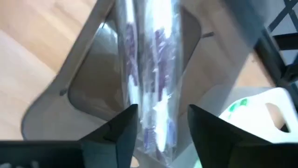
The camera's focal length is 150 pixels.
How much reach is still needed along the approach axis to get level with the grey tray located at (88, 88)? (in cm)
6.5 centimeters forward.
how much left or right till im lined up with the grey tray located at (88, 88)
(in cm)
For the grey tray located at (88, 88): 8.0 centimeters left.
